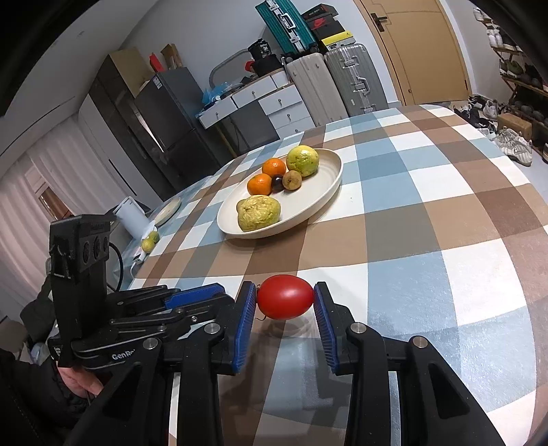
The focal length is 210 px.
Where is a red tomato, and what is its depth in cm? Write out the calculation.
Pixel: (284, 296)
Endpoints: (285, 274), (285, 319)
Span in pixels = 319 - 274 = 45 px
Physical span ≈ 2.7 cm
Distance = focal length × physical span / span in pixels = 210 × 2.7 / 45 = 12.6 cm
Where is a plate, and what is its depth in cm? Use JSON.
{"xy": [172, 206], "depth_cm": 94.4}
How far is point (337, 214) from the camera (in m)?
0.234
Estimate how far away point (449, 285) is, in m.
0.118
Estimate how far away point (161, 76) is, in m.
1.494
